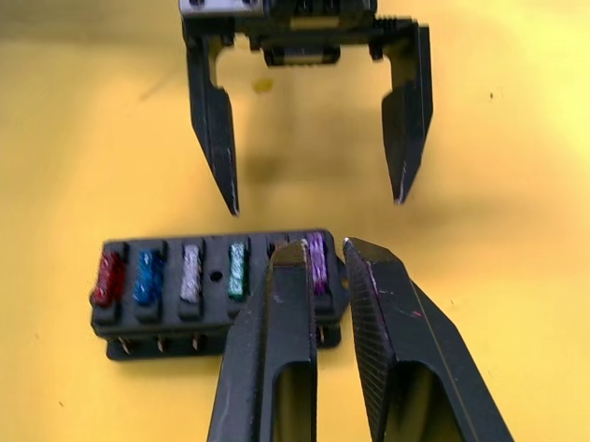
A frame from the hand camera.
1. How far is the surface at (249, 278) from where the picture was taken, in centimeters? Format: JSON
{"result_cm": 13.4}
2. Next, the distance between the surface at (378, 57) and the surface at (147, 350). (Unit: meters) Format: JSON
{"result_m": 0.164}
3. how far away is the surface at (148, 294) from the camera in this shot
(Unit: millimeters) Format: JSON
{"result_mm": 127}
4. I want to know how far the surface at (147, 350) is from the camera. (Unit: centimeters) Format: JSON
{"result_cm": 14.0}
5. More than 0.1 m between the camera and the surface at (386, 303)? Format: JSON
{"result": false}
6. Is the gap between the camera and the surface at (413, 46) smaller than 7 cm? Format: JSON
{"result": false}
